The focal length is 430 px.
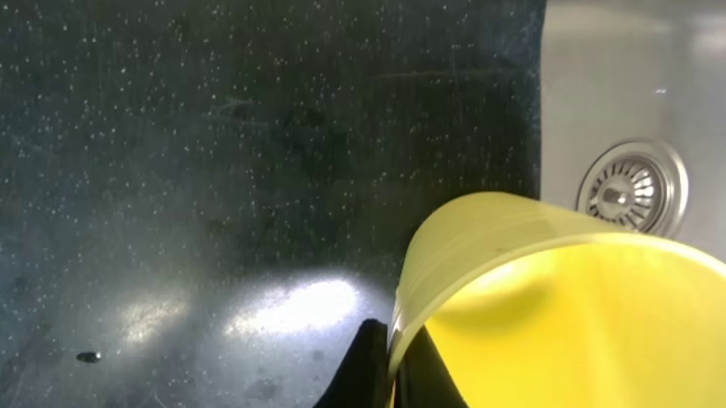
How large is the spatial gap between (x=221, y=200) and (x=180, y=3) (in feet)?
0.202

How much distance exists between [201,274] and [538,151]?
0.132 meters

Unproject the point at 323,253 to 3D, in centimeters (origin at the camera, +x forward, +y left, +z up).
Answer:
(15.1, 1.4, -1.8)

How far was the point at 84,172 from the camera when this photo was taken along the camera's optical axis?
13.2cm

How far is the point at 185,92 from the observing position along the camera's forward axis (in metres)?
0.135

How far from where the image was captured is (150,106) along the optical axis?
0.439ft

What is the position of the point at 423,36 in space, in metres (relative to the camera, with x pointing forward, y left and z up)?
(0.149, -0.021, 0.058)

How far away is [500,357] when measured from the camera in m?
0.137

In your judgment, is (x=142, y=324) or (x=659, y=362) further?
(x=142, y=324)

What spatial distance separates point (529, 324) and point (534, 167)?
0.060 meters

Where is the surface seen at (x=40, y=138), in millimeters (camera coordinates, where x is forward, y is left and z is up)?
(128, 97, 20)

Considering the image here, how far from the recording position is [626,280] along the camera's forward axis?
11.8 centimetres

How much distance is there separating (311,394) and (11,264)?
107 millimetres

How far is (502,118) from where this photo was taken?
0.521 feet

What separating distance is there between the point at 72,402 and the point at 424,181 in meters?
0.142

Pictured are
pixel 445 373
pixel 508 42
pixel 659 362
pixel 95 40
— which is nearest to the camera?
pixel 445 373

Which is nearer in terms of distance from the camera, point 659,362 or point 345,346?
point 659,362

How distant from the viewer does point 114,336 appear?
140mm

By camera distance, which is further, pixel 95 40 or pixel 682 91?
pixel 682 91

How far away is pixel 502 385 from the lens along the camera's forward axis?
0.129 m

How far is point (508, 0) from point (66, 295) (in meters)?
0.181

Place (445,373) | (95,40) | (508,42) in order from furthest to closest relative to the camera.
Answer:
(508,42) → (95,40) → (445,373)

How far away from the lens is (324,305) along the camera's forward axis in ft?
0.504
